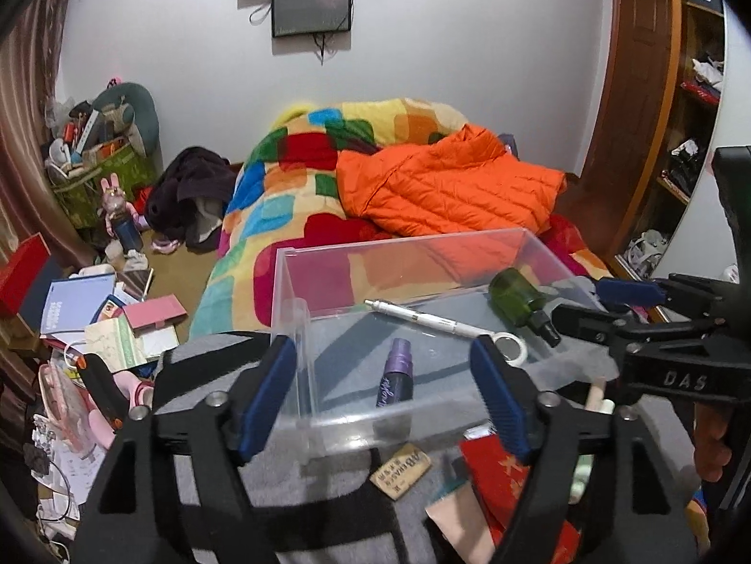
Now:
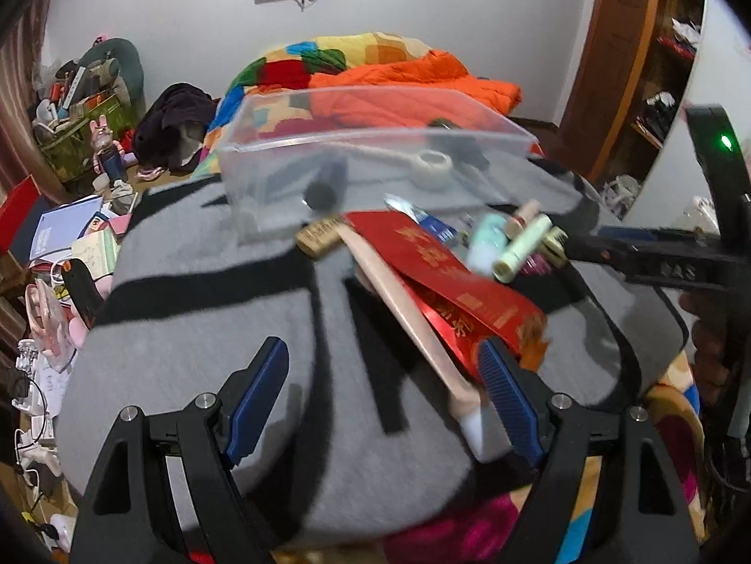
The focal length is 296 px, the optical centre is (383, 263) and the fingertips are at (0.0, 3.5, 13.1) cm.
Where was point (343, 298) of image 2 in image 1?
[425, 540]
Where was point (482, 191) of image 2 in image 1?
[552, 372]
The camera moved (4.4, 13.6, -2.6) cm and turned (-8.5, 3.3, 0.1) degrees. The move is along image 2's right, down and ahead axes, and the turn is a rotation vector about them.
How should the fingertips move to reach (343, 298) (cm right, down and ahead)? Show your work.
Same point in image 1: (425, 540)
Lens distortion: too large to triangulate
Depth by eye ≈ 17.7 cm
Right of the camera = (x − centre x) × depth / focal length = (343 − 383) × 17.7 / 296 = -2.4 cm
Down from the camera = (y − centre y) × depth / focal length = (298 − 263) × 17.7 / 296 = 2.1 cm
From the fingertips = (right, down, depth) − fingertips = (-2.4, 2.1, 17.7) − (0.0, 3.5, 13.1) = (-2.4, -1.4, 4.6) cm
Would closing now pinch that exact spot? no
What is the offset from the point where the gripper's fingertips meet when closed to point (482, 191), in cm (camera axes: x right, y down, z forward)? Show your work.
Same point in image 1: (552, 372)
Lens distortion: too large to triangulate
Depth by eye ≈ 25.3 cm
Right of the camera ≈ 8.9 cm
Down from the camera ≈ -6.5 cm
From the fingertips = (right, down, depth) − fingertips = (8.9, -6.5, 25.3) − (0.0, 3.5, 13.1) = (8.9, -10.0, 12.2) cm
Would closing now pinch that exact spot? no
